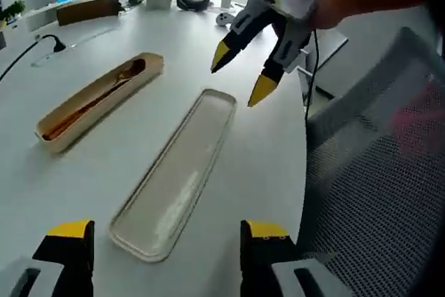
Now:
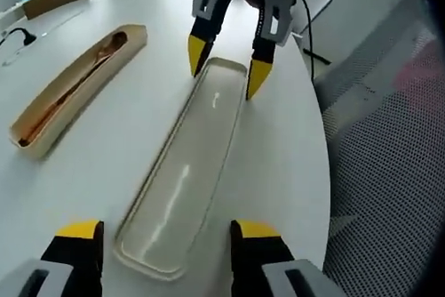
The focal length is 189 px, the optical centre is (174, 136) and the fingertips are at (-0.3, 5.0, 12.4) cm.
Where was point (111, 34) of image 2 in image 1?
[132, 59]
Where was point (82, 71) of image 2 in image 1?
[104, 88]
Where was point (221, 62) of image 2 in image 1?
[215, 93]
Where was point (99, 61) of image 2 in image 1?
[118, 83]
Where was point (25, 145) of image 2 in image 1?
[48, 140]
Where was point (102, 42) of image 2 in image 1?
[124, 65]
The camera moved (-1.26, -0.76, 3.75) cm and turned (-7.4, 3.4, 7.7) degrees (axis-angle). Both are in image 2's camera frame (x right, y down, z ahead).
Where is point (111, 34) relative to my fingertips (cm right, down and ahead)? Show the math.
Match in image 1: (132, 59)
Lens distortion: too large to triangulate
Estimated depth ≈ 23.8 cm
Right of the camera ≈ -9.4 cm
Down from the camera ≈ -15.0 cm
Offset = (right, down, depth) − fingertips = (-9.4, -15.0, 23.8) − (-0.3, 5.0, 12.4) = (-9.1, -20.0, 11.4) cm
Would closing now pinch that exact spot? no
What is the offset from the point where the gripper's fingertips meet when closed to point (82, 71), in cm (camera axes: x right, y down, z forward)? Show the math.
Match in image 1: (104, 88)
Lens distortion: too large to triangulate
Estimated depth ≈ 20.8 cm
Right of the camera ≈ -11.7 cm
Down from the camera ≈ -8.2 cm
Offset = (right, down, depth) − fingertips = (-11.7, -8.2, 20.8) − (-0.3, 5.0, 12.4) = (-11.4, -13.2, 8.4) cm
Would closing now pinch that exact spot? no
